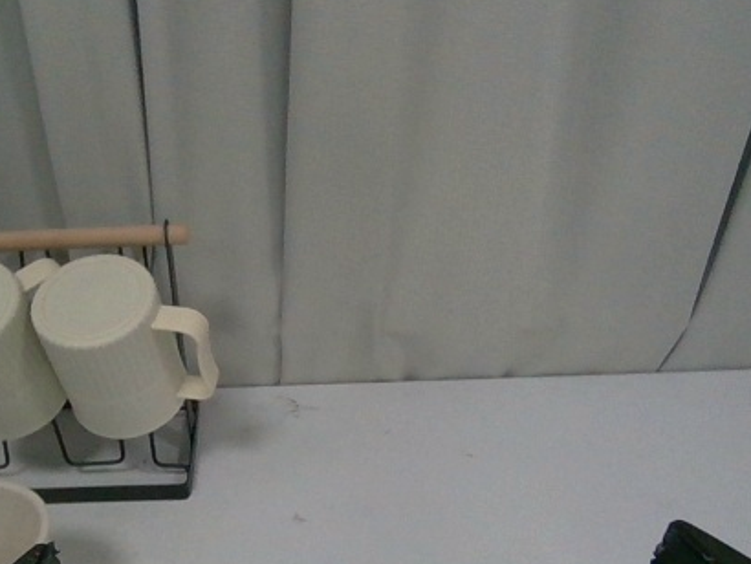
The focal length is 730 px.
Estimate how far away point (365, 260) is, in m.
0.556
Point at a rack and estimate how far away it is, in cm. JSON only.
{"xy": [171, 475], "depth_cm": 53.1}
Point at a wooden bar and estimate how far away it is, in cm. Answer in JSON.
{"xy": [110, 237], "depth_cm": 47.9}
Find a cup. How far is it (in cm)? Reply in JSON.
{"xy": [103, 321], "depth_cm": 41.2}
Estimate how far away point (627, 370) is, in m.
0.640
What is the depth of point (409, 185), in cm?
52.1
